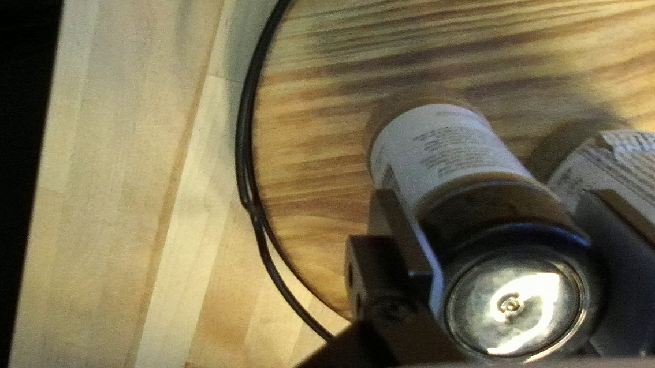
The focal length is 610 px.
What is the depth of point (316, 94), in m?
0.262
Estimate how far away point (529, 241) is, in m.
0.139
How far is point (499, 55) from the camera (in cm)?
25.0
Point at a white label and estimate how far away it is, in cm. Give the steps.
Location: (437, 145)
Edges: (372, 175), (496, 135)
Size in pixels = sqrt((496 - 372)^2 + (175 - 135)^2) = 130 px
Real size ≈ 4.1 cm
Distance = focal length * real size / size in pixels = 610 * 4.1 / 130 = 19.2 cm
